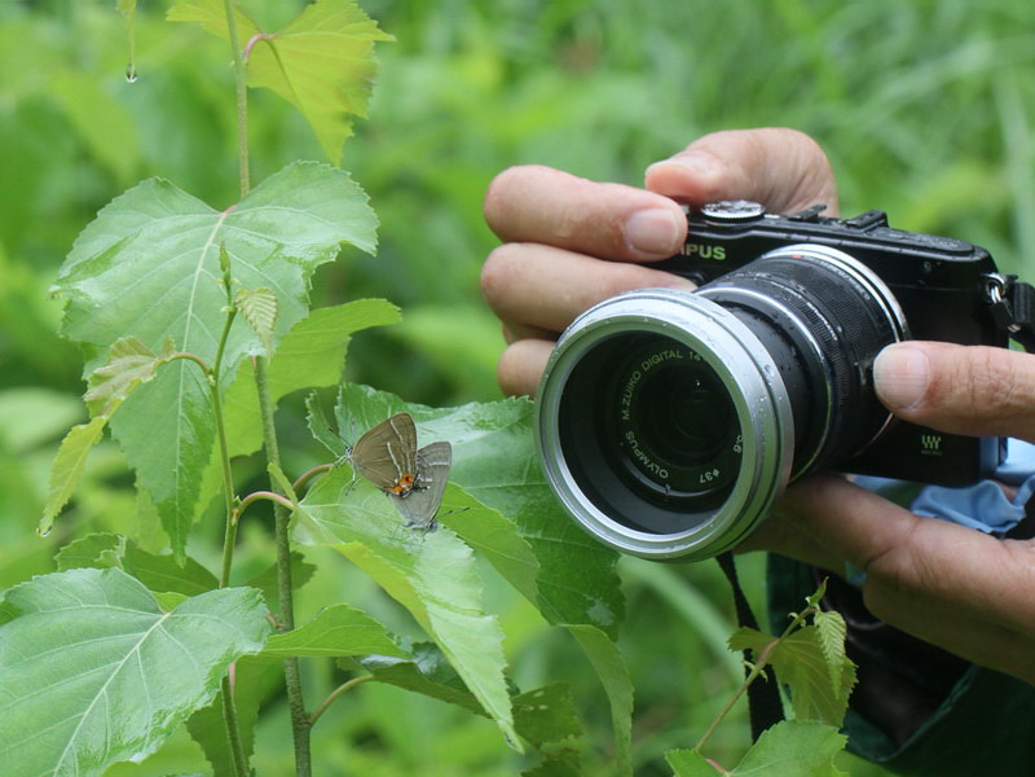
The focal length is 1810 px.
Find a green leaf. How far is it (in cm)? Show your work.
Location: (186, 302)
Edges: (117, 438), (303, 162)
Size in the image = √((303 − 117)² + (438 − 162)²) = 333 px
True size ≈ 6.2 cm
Depth = focal length × true size / size in the image = 1810 × 6.2 / 333 = 33.7 cm
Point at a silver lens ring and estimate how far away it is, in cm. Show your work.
Location: (740, 387)
Edges: (626, 294), (732, 545)
Size in the image = √((732 − 626)² + (545 − 294)²) = 272 px
True size ≈ 5.9 cm
Depth = focal length × true size / size in the image = 1810 × 5.9 / 272 = 39.3 cm
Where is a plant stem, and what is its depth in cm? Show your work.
Location: (224, 455)
Edges: (227, 584), (232, 307)
Size in the image = √((232 − 227)² + (584 − 307)²) = 277 px
True size ≈ 5.0 cm
Depth = focal length × true size / size in the image = 1810 × 5.0 / 277 = 32.7 cm
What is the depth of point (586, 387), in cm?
42.0
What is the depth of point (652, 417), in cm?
43.4
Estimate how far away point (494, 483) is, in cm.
38.5
